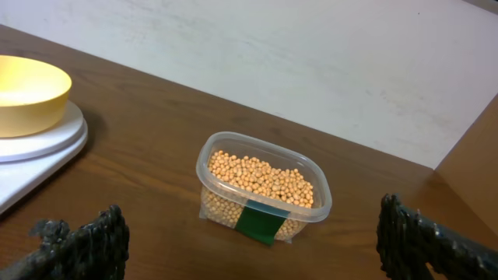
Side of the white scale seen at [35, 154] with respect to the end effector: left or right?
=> Left.
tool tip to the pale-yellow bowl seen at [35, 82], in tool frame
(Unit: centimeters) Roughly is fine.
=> 27 cm to the left / 0 cm up / 24 cm forward.
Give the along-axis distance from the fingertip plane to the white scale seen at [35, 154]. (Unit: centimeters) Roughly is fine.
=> 16 cm.
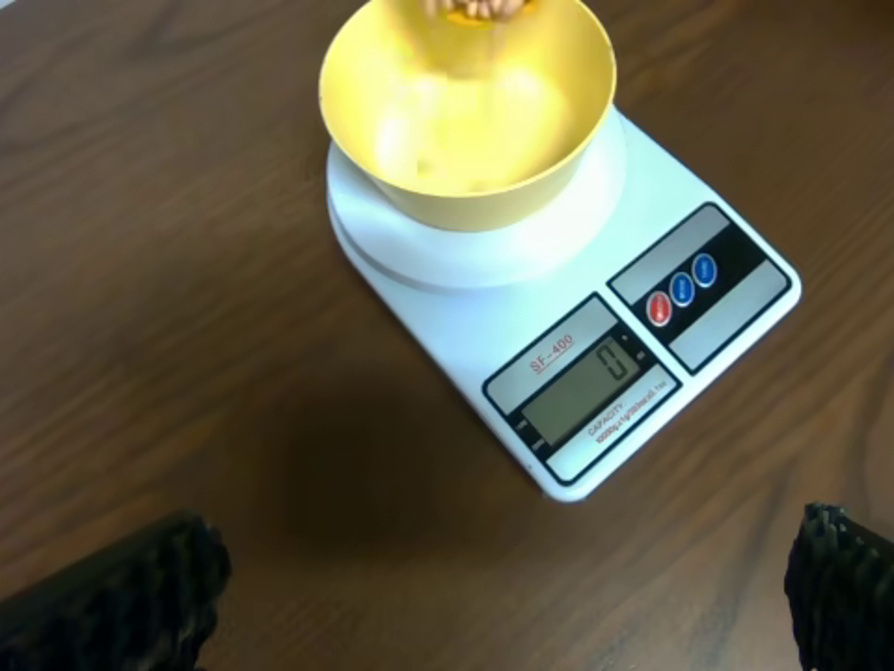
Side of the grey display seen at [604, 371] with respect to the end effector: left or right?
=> Right.
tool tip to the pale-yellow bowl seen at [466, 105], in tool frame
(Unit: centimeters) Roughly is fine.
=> 2 cm to the left / 4 cm up / 24 cm forward.
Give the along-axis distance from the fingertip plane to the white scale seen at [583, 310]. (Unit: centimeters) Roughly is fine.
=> 17 cm.
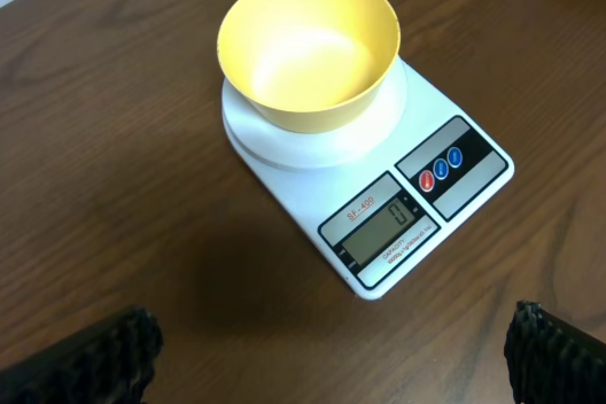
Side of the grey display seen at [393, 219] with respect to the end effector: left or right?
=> Right.
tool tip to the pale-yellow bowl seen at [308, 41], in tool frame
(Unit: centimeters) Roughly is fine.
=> 2 cm to the left / 5 cm up / 24 cm forward.
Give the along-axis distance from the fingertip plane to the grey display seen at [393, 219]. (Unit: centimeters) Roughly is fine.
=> 16 cm.
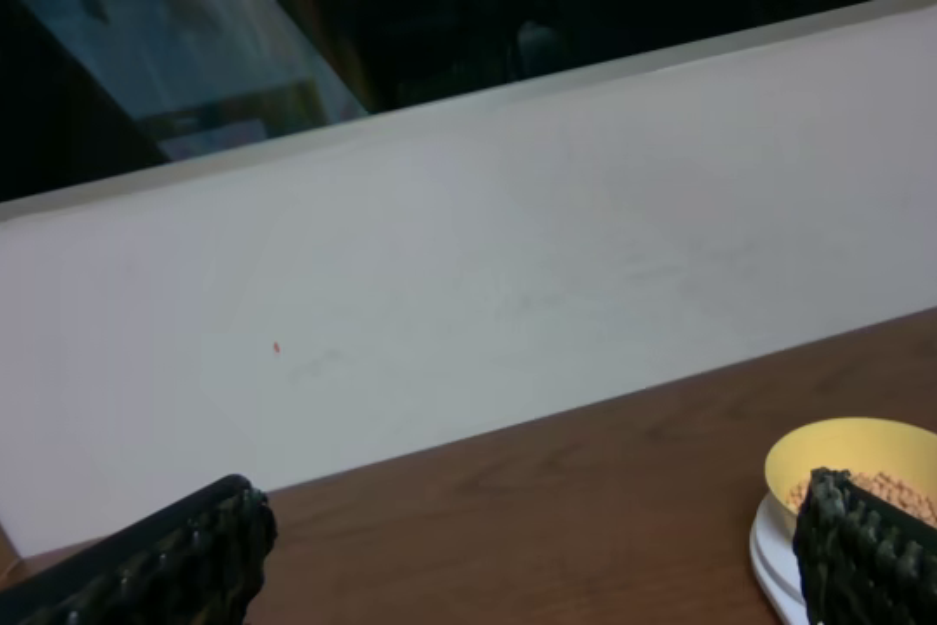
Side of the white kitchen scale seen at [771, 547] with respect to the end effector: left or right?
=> Right.
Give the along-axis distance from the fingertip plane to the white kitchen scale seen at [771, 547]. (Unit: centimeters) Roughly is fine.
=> 19 cm.
